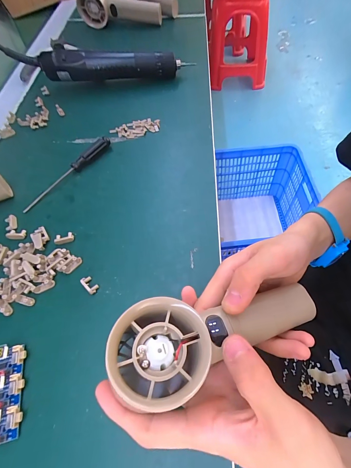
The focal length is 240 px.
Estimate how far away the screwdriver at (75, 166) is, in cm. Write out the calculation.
Edge pixels: (23, 210), (110, 140)
True size across the view ~ 13.7 cm
Size in pixels = sqrt((110 - 23)**2 + (210 - 140)**2) = 112 px
Depth = focal length * true size / size in pixels = 240 * 13.7 / 112 = 29.4 cm
